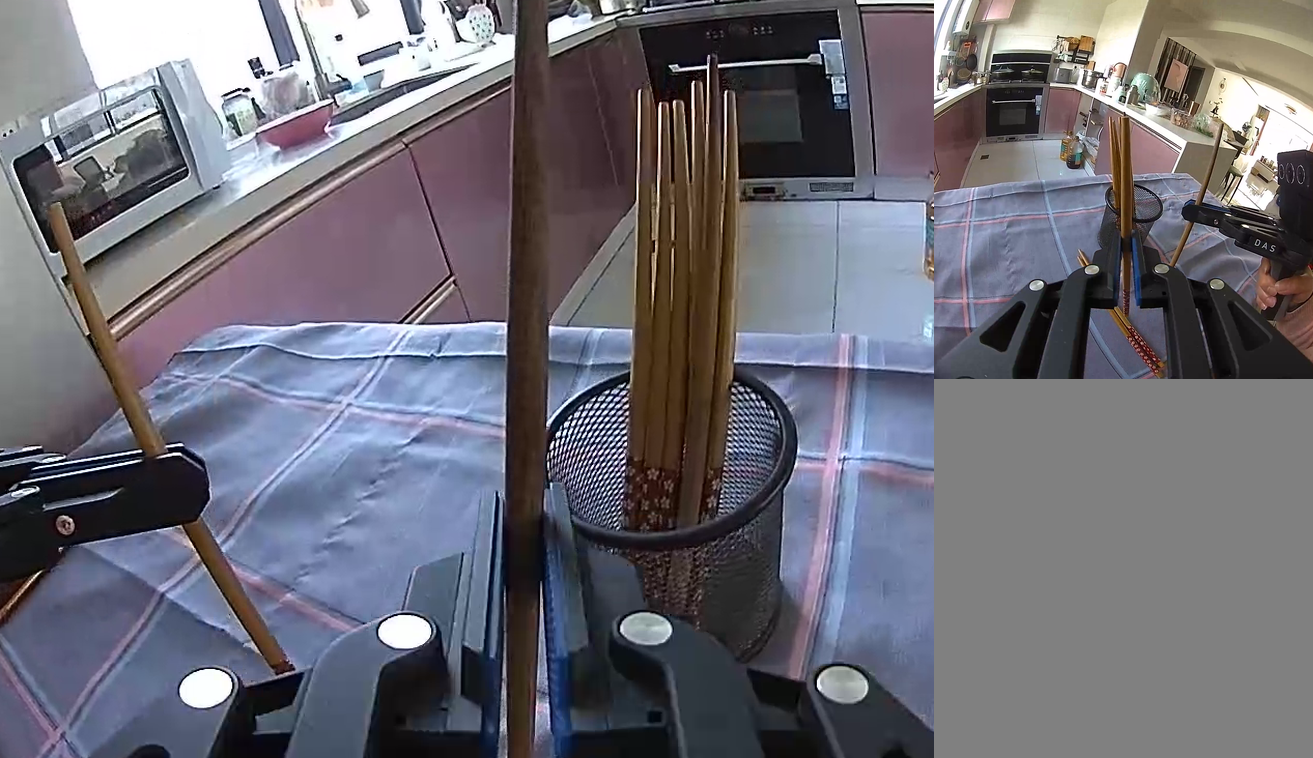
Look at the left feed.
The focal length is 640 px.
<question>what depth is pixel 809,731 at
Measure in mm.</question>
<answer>about 61 mm</answer>
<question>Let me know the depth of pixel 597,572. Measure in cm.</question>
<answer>about 9.7 cm</answer>
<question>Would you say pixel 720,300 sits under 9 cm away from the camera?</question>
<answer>no</answer>
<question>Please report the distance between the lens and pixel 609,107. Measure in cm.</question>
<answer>about 213.2 cm</answer>
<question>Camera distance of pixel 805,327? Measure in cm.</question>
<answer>about 153.9 cm</answer>
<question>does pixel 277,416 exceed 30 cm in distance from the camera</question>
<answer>yes</answer>
